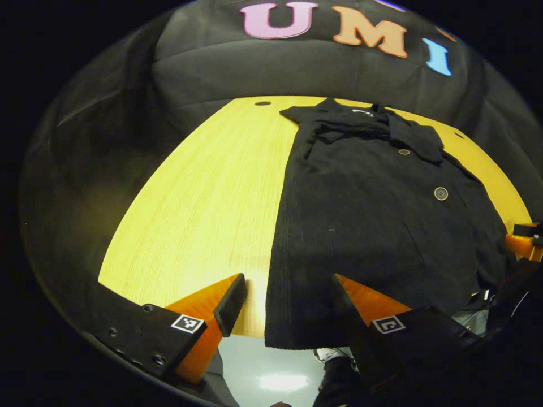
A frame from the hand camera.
1. The point at <255, 203> vs the point at <267, 170>: is the first one farther from the camera?
Options: Yes | No
No
2. Compare the depth of the point at <184, 227> and the point at <303, 249>. Which is farther?
Options: the point at <303, 249> | the point at <184, 227>
the point at <184, 227>
3. In terms of depth, which comes first from the camera: the point at <422, 112> or the point at <278, 282>?
Options: the point at <422, 112> | the point at <278, 282>
the point at <278, 282>
4. depth from camera for the point at <333, 175>
Options: 11.7 cm | 3.4 cm | 6.3 cm | 21.6 cm
21.6 cm
